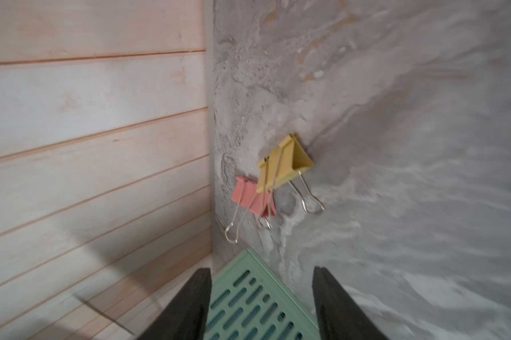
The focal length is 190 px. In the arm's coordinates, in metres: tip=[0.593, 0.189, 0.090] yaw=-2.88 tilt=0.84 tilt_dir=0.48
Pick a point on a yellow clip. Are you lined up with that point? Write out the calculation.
Yellow clip: at (285, 162)
Where the gripper would land if it went straight down: (337, 206)
Error right in the image: about -0.036 m
Error up in the image: about 0.023 m
Image right, in the arm's axes = (cos(yaw), sin(yaw)) = (cos(-2.88), sin(-2.88)) = (-0.966, -0.259)
Image up, in the arm's axes = (-sin(yaw), cos(yaw)) = (0.259, -0.966)
Move = error right * image right + error up * image up = -0.036 * (-0.966, -0.259) + 0.023 * (0.259, -0.966) = (0.041, -0.013) m
Target = tip + move = (0.593, 0.189) + (0.041, -0.013) = (0.634, 0.176) m
Distance to move = sqrt(0.041^2 + (-0.013)^2) = 0.043 m
Lined up (within 0.02 m)? 0.043 >= 0.02, so no
